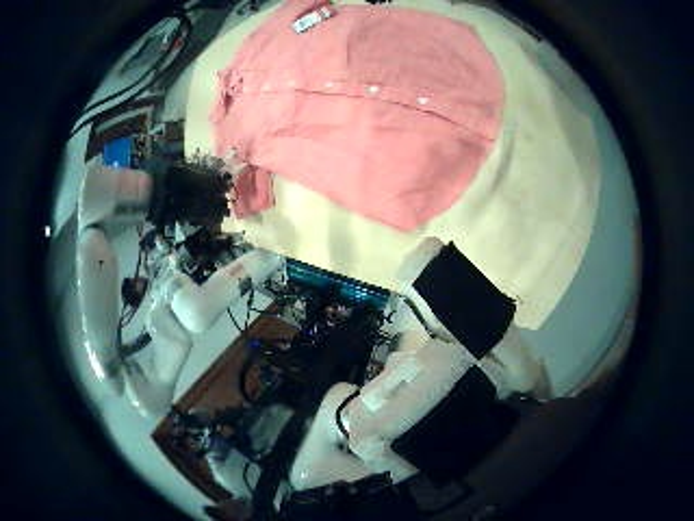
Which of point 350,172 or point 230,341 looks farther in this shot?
point 230,341

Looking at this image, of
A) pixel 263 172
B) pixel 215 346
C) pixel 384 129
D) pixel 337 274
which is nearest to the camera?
pixel 384 129

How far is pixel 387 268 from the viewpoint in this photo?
1.035 feet

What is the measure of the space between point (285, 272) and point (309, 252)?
0.592 feet

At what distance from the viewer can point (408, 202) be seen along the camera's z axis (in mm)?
244

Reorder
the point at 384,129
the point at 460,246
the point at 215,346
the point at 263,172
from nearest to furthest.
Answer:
1. the point at 384,129
2. the point at 460,246
3. the point at 263,172
4. the point at 215,346

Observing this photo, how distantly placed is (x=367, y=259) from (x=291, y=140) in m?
0.279

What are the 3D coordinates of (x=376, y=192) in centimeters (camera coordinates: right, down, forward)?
(5.8, -10.6, 25.7)

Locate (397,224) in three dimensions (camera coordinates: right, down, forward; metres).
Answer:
(0.094, -0.052, 0.258)

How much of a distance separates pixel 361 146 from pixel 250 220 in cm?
34.2

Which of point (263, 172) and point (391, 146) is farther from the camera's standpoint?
point (263, 172)

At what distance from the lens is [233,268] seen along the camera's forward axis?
1.212 ft

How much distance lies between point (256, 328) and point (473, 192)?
1.840m

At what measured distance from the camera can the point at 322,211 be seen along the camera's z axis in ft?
1.031

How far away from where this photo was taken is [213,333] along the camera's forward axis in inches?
48.77

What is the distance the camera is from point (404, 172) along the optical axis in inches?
8.88

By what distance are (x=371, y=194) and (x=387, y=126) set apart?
0.364ft

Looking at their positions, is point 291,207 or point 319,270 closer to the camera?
point 291,207

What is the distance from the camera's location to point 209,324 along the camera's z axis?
281 mm

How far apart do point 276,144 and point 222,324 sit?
1.765 m

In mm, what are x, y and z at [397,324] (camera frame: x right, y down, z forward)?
(116, 139, 307)

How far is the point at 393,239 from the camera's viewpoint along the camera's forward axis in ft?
0.932

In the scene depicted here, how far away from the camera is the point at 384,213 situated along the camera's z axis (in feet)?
0.862
